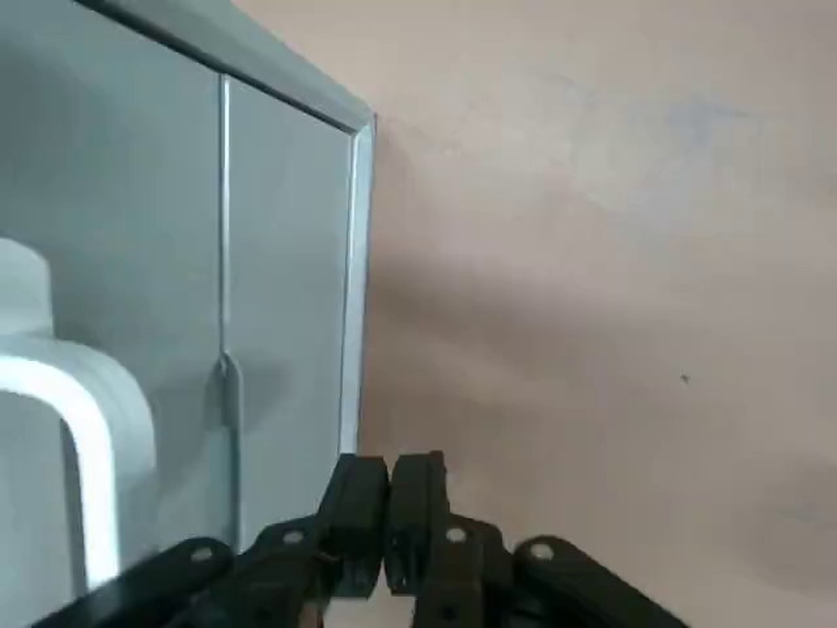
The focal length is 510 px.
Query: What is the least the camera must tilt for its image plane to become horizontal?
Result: Approx. 15 degrees.
